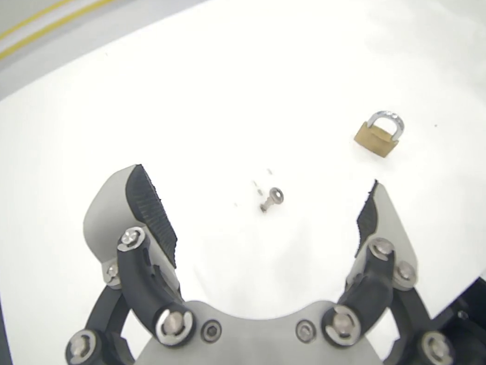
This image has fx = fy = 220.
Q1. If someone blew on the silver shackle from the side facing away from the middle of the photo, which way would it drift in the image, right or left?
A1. Left.

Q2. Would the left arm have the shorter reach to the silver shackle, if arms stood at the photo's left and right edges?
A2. No.

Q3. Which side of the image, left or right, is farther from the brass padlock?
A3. Left.

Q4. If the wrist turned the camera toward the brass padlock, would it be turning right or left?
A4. Right.

